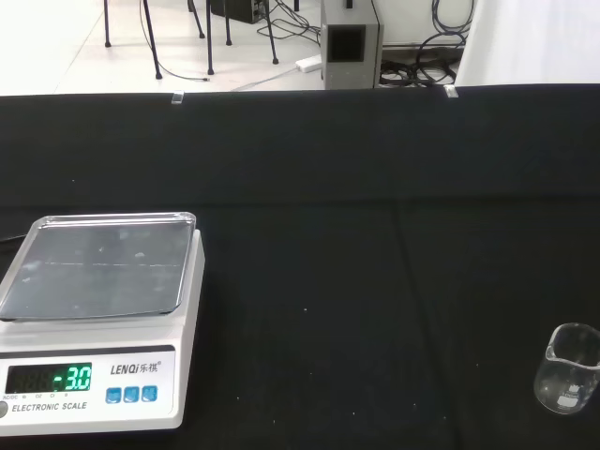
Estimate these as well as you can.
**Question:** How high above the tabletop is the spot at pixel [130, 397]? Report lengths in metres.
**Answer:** It's 0.037m up.

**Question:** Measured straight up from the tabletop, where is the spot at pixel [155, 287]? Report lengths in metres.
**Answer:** It's 0.071m up.

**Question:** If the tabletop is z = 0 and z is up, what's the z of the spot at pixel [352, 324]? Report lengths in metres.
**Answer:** Its height is 0.000m.

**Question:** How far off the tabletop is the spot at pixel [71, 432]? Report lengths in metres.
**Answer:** It's 0.021m up.

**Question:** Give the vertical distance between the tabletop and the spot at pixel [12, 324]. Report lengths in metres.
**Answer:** It's 0.067m up.

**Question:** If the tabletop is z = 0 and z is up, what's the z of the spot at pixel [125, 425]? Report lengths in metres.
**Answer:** Its height is 0.023m.

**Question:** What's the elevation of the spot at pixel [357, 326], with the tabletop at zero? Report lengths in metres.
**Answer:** It's 0.000m up.

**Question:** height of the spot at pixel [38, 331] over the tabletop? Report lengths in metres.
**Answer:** Its height is 0.064m.

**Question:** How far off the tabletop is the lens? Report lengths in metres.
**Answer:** The camera is at 0.496m.

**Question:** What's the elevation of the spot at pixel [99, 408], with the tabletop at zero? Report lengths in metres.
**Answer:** It's 0.033m up.

